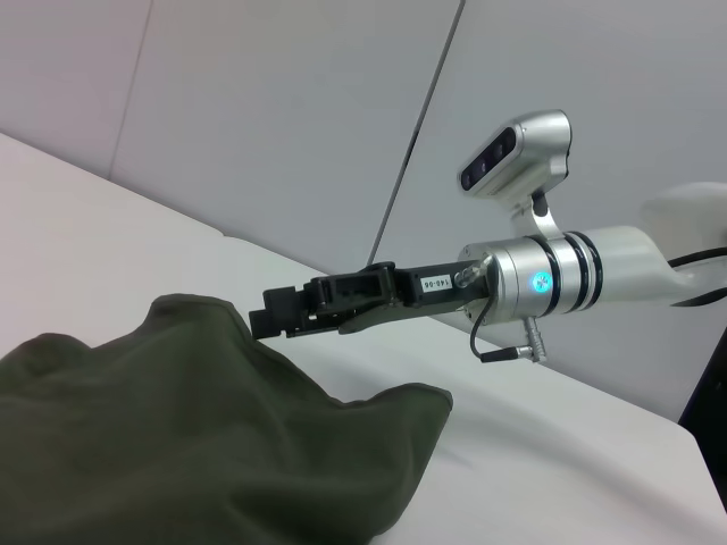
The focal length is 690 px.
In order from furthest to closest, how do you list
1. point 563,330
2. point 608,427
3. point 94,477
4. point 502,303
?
point 563,330 > point 608,427 > point 502,303 > point 94,477

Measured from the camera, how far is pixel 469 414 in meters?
0.59

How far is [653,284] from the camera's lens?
1.568ft

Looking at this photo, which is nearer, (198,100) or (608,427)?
(608,427)

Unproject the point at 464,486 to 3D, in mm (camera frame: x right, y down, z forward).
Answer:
(74, 142, 472)

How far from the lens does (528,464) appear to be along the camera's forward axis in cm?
54.2

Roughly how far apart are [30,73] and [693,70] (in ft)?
2.71

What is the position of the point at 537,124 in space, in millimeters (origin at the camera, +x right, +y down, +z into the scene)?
(119, -100, 455)

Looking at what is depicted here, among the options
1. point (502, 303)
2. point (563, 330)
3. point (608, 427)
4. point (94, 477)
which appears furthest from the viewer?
point (563, 330)

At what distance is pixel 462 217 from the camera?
81.2 cm

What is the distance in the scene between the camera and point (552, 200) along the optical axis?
0.78 meters

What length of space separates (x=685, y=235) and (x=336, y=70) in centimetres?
46.8

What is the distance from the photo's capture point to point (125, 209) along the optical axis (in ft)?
2.76

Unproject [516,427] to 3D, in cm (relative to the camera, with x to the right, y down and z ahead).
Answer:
(14.0, 13.1, 60.4)

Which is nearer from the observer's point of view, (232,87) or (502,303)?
(502,303)

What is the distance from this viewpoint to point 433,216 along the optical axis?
821 millimetres

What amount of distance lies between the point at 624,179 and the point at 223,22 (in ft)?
1.67

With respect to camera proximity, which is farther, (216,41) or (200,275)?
(216,41)

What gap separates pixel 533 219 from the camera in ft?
1.60

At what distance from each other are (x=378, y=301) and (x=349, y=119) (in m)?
0.43

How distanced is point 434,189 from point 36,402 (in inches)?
21.20

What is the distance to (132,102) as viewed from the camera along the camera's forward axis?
0.92 meters

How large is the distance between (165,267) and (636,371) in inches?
20.81
